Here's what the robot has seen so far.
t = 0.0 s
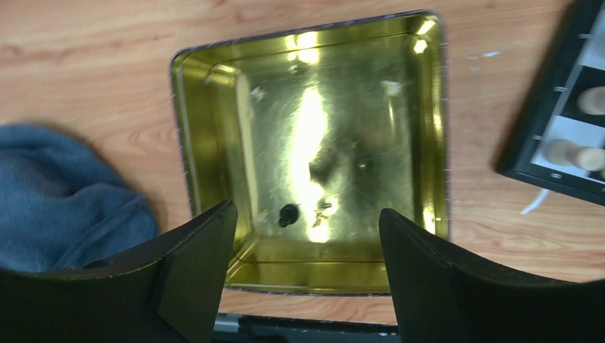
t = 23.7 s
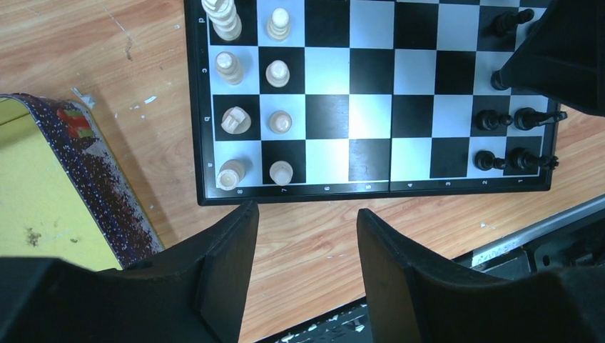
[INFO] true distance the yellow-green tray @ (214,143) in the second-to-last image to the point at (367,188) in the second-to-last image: 5.0 in
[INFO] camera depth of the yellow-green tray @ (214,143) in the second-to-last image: 9.8 in
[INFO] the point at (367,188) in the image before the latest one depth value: 9.4 in
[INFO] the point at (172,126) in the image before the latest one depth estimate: 10.5 in
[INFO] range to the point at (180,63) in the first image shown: 7.9 in
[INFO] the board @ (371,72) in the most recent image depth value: 8.6 in
